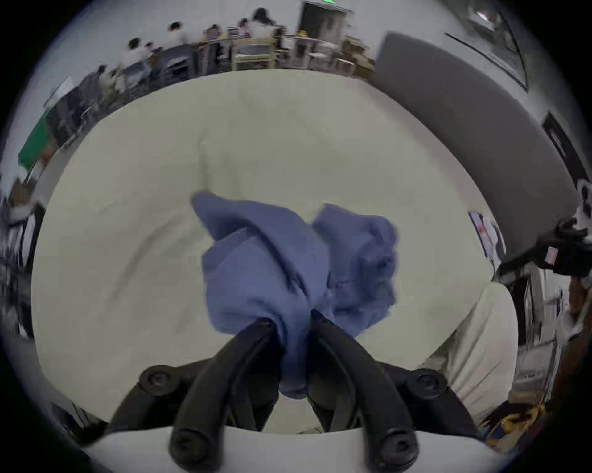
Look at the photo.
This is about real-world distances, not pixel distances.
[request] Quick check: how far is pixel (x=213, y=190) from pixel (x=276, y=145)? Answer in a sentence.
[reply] distance from pixel (x=213, y=190) to pixel (x=276, y=145) is roughly 187 mm
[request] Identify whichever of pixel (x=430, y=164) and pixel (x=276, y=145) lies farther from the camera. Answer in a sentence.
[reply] Checking pixel (x=430, y=164) against pixel (x=276, y=145), the farther from the camera turns out to be pixel (x=430, y=164).
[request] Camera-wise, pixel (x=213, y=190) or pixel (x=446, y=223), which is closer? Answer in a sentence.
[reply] Depth-wise, of pixel (x=213, y=190) and pixel (x=446, y=223), the nearer is pixel (x=213, y=190).
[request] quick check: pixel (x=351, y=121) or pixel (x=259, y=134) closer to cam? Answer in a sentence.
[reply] Between pixel (x=351, y=121) and pixel (x=259, y=134), the one more in the foreground is pixel (x=259, y=134).
